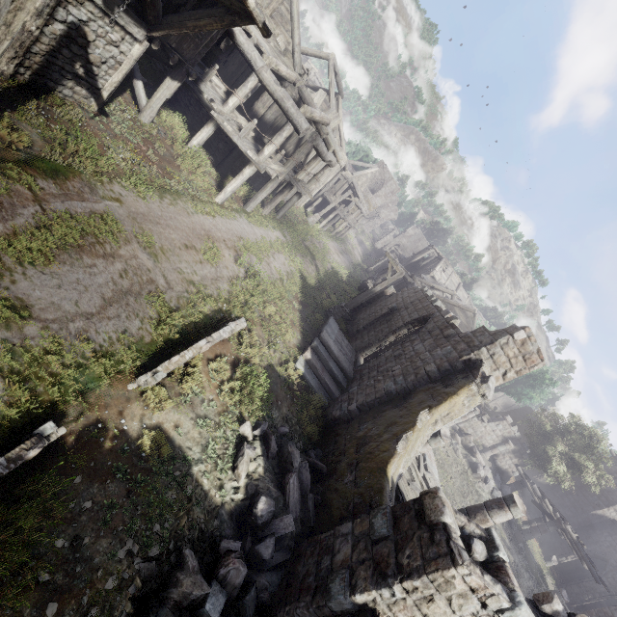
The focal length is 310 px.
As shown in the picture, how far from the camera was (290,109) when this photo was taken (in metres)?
12.2

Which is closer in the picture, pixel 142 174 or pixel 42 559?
pixel 42 559

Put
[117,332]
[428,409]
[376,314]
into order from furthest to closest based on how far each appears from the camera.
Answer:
1. [376,314]
2. [428,409]
3. [117,332]

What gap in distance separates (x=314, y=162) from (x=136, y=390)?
14.8 meters

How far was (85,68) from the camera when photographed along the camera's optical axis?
8359mm

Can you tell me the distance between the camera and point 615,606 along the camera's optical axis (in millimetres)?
16641

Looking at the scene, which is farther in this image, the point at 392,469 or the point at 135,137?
the point at 135,137

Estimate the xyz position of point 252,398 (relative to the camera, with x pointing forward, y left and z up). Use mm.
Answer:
(8109, 1482, -2369)

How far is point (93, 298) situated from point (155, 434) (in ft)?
9.54

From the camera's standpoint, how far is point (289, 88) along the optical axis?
14164 mm

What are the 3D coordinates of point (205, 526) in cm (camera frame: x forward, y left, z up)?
(578, 192, -409)

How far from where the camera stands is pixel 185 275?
341 inches

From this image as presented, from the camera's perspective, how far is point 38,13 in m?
6.67

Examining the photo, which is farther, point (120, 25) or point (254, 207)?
point (254, 207)

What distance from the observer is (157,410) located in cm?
608

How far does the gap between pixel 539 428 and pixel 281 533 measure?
28.6m

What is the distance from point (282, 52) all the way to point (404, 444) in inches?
655

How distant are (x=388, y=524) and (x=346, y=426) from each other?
453cm

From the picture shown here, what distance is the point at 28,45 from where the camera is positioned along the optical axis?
23.2 ft

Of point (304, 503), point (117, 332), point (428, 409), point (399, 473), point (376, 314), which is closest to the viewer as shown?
point (117, 332)

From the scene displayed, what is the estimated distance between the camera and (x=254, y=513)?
6238mm

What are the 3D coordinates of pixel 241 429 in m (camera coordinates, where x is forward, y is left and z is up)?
(7.49, 1.63, -2.94)

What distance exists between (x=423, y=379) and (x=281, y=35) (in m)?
15.8
